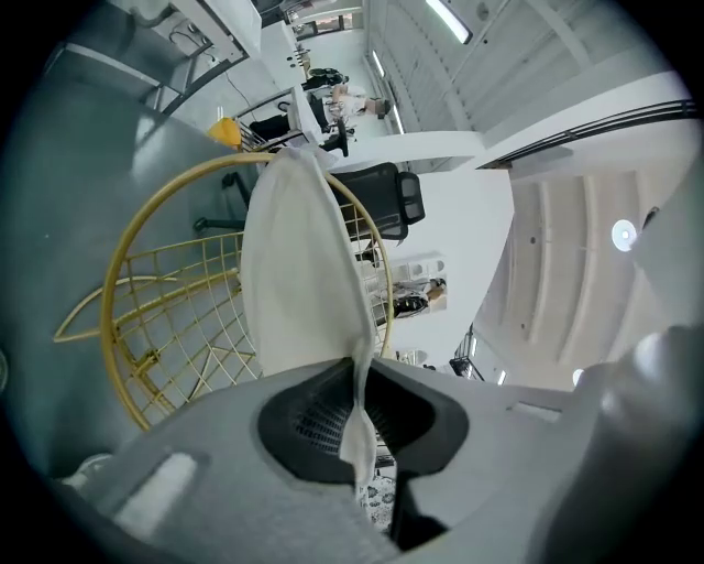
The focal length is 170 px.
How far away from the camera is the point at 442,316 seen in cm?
290.1

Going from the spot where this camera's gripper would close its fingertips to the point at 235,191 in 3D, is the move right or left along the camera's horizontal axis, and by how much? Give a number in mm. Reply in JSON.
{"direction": "left", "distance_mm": 713}

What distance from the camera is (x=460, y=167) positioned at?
2132 mm

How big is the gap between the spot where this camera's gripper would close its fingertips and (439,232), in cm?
298.5

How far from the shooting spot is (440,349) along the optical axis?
314.9 centimetres

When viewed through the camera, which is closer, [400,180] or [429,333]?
[400,180]

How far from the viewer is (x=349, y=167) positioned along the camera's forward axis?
160.4 centimetres

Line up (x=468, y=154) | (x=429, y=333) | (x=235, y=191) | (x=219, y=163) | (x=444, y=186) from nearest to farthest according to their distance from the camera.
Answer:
(x=219, y=163) → (x=235, y=191) → (x=468, y=154) → (x=444, y=186) → (x=429, y=333)

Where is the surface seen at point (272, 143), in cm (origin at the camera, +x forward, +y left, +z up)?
(92.0, 57.9, 97.7)

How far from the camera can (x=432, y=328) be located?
9.768 feet

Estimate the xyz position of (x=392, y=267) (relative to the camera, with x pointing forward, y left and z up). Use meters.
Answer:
(2.617, -0.621, 0.213)

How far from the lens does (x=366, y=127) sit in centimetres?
379.9

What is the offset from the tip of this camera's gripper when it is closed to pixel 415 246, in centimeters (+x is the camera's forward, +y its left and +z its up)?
(254.4, -102.5, 62.6)

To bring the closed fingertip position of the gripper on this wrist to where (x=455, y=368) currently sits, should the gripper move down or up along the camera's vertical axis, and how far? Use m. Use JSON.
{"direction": "down", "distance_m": 2.900}

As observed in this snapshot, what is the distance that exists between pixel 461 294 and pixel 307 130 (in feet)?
10.737

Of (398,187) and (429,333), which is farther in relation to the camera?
(429,333)

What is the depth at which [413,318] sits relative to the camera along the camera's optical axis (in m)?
2.930

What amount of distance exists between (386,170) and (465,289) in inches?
108.22

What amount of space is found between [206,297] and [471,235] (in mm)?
3469

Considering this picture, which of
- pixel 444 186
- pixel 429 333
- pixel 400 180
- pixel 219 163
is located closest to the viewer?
pixel 219 163

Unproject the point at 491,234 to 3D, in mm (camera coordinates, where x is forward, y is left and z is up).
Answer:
(2515, -2558, 862)

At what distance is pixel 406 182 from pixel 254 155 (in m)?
1.064

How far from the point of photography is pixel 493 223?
2.468 meters

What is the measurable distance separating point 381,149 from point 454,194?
5.659 ft

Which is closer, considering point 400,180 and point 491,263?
point 400,180

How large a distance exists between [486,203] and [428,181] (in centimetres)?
120.8

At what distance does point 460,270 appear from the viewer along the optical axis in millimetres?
2687
